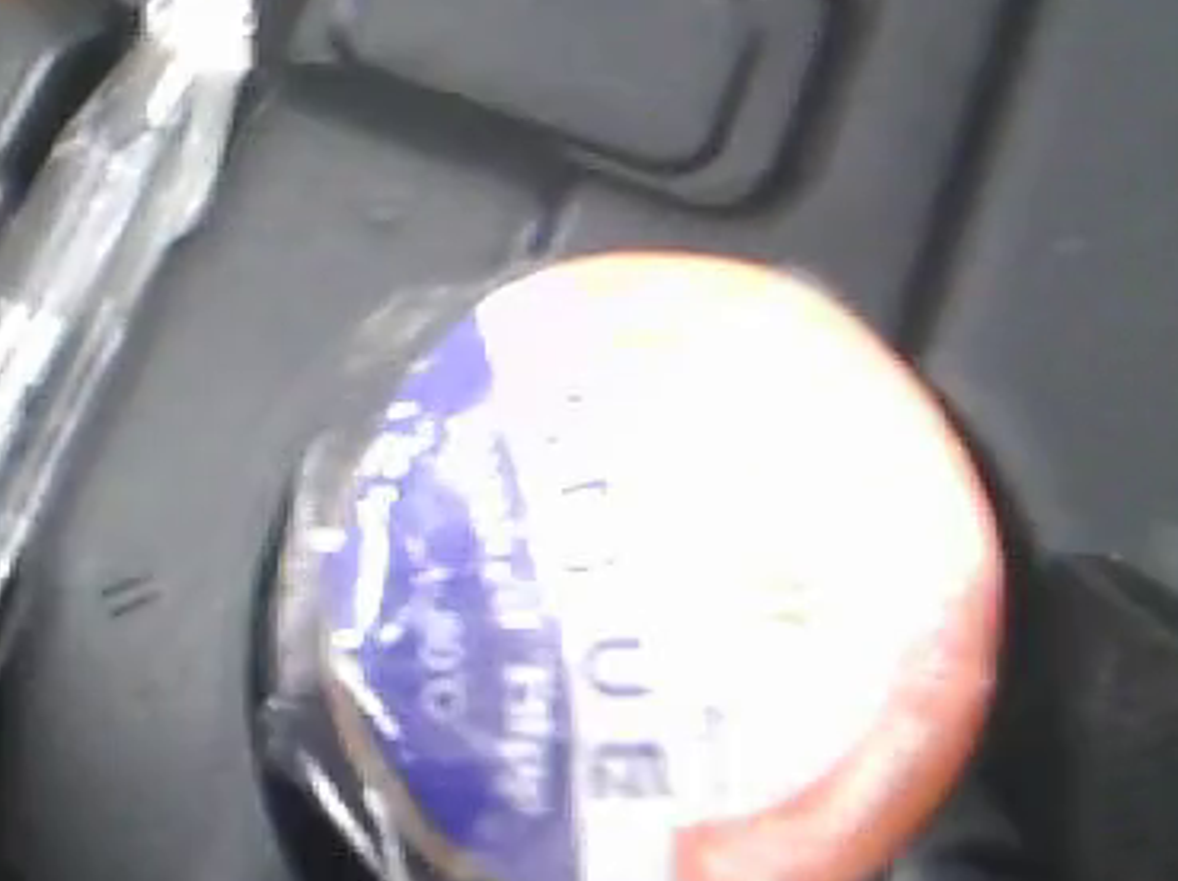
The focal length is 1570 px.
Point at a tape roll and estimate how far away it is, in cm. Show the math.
Location: (643, 579)
Endpoints: (366, 861), (882, 344)
Size in pixels = √((882 − 366)² + (861 − 344)²) = 730 px
True size ≈ 5.2 cm
Depth = focal length × true size / size in pixels = 1570 × 5.2 / 730 = 11.2 cm
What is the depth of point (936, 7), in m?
0.148
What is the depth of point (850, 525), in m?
0.106
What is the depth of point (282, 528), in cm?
13.0
